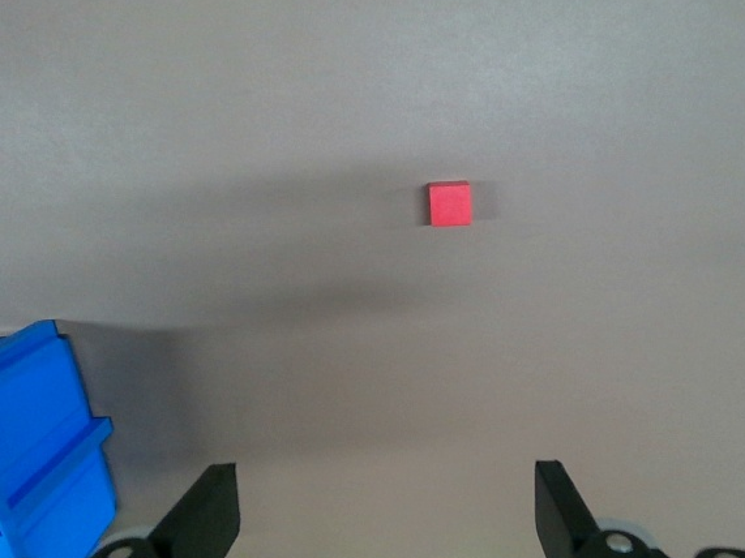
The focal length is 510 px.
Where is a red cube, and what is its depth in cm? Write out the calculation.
Pixel: (450, 204)
Opposite edges: (448, 181), (451, 225)
Apparent size = √((451 - 448)² + (225 - 181)²) = 44 px
Actual size ≈ 3.8 cm
Depth = focal length · actual size / apparent size = 510 · 3.8 / 44 = 44.0 cm
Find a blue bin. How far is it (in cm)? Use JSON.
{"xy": [56, 486], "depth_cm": 46.6}
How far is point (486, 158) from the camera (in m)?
0.460
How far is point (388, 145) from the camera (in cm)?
45.7
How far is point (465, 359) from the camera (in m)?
0.522
